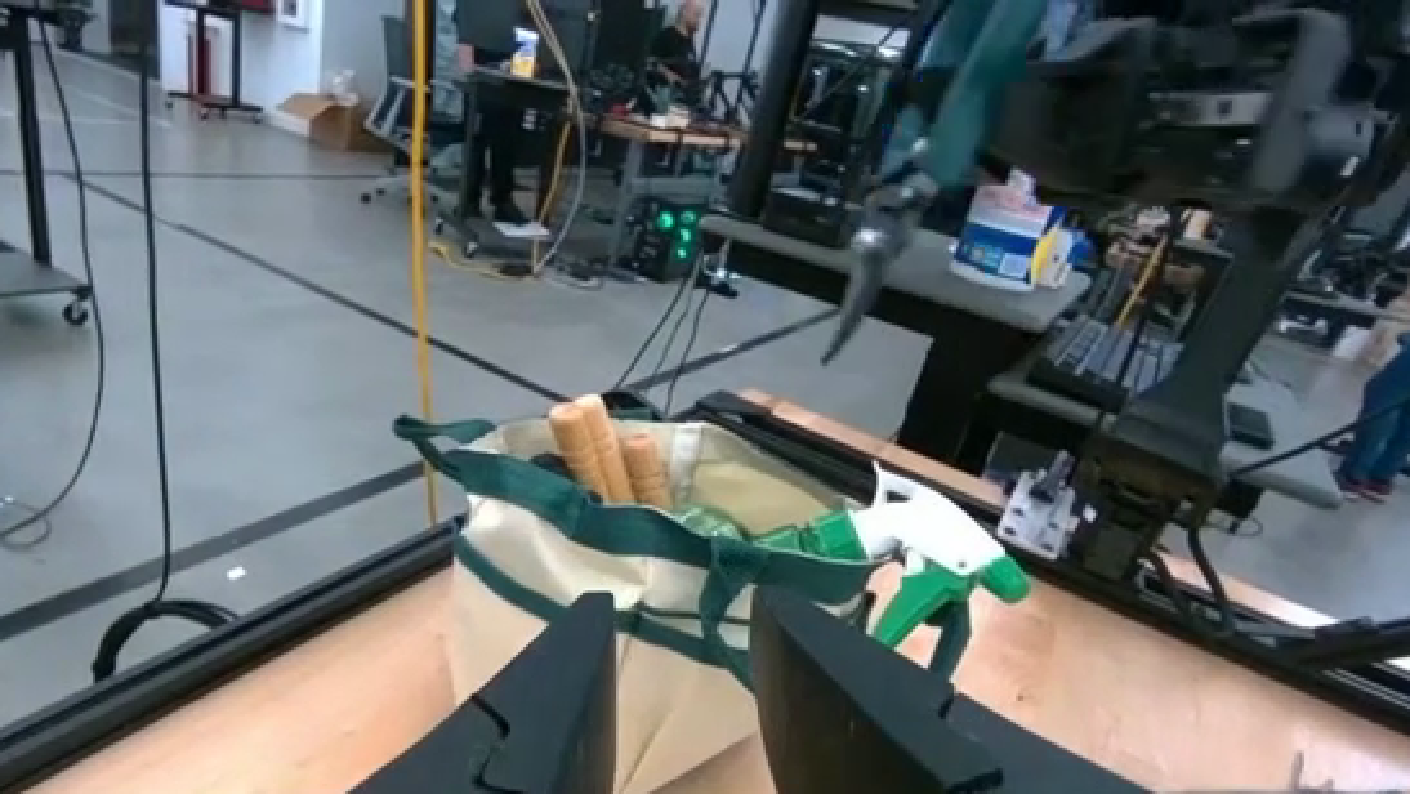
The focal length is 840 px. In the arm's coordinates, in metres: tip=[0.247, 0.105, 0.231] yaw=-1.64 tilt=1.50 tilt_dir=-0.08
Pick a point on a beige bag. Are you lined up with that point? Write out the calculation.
Beige bag: pixel (550, 545)
Spot straight below the gripper: below the image
Gap right in the image ≈ -0.008 m
Gap up in the image ≈ 0.209 m
Image right, in the arm's axes = (cos(yaw), sin(yaw)) = (cos(-1.64), sin(-1.64)) = (-0.069, -0.998)
Image up, in the arm's axes = (-sin(yaw), cos(yaw)) = (0.998, -0.069)
Move = gap right × image right + gap up × image up = -0.008 × (-0.069, -0.998) + 0.209 × (0.998, -0.069) = (0.209, -0.006) m
New position = tip + move = (0.247, 0.105) + (0.209, -0.006) = (0.456, 0.099) m
Distance to move = √(0.209² + (-0.006)²) = 0.209 m
Lined up (within 0.02 m)? 0.209 ≥ 0.02, so no
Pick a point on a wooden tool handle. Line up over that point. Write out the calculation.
Wooden tool handle: pixel (640, 455)
Spot straight below the gripper: below the image
Gap right in the image ≈ 0.030 m
Gap up in the image ≈ 0.299 m
Image right, in the arm's axes = (cos(yaw), sin(yaw)) = (cos(-1.64), sin(-1.64)) = (-0.069, -0.998)
Image up, in the arm's axes = (-sin(yaw), cos(yaw)) = (0.998, -0.069)
Move = gap right × image right + gap up × image up = 0.030 × (-0.069, -0.998) + 0.299 × (0.998, -0.069) = (0.296, -0.051) m
New position = tip + move = (0.247, 0.105) + (0.296, -0.051) = (0.543, 0.054) m
Distance to move = √(0.296² + (-0.051)²) = 0.300 m
Lined up to begin with (within 0.02 m)? 0.300 ≥ 0.02, so no
